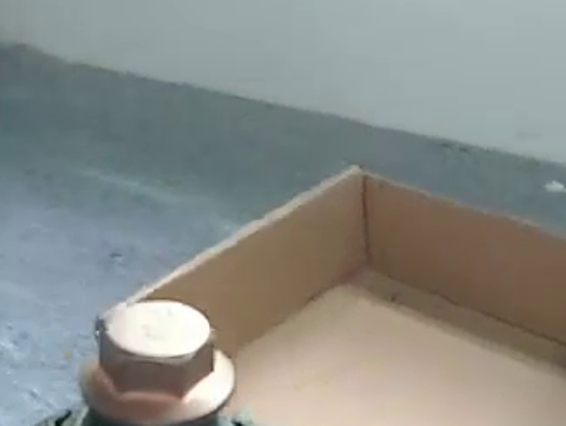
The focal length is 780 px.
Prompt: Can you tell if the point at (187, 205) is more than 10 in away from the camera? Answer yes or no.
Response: yes

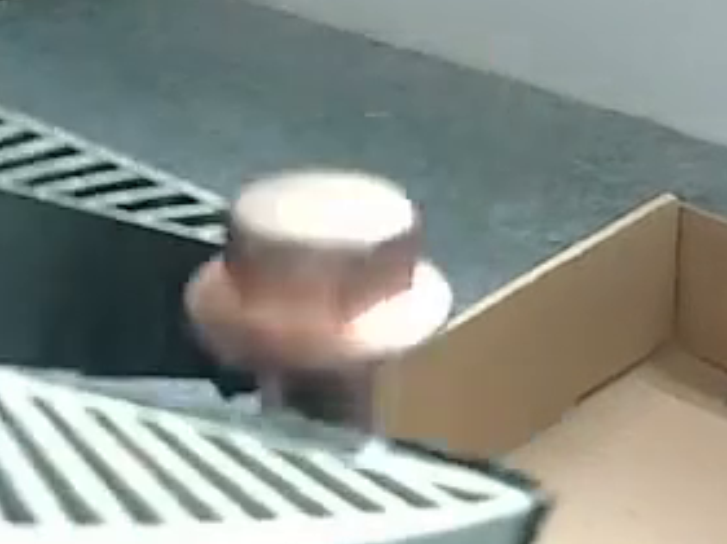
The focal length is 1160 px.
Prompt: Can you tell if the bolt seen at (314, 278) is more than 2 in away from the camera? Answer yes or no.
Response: yes

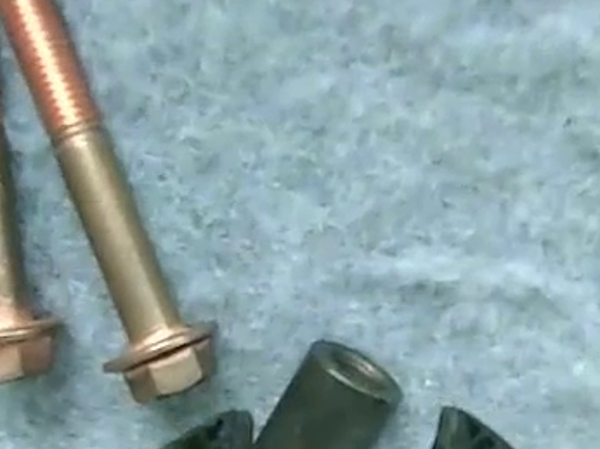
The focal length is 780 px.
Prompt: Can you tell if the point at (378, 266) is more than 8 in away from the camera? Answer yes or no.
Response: no

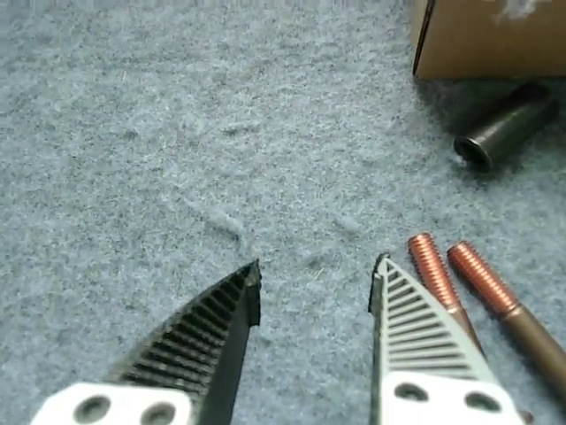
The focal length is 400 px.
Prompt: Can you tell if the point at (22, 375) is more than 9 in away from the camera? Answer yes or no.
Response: no

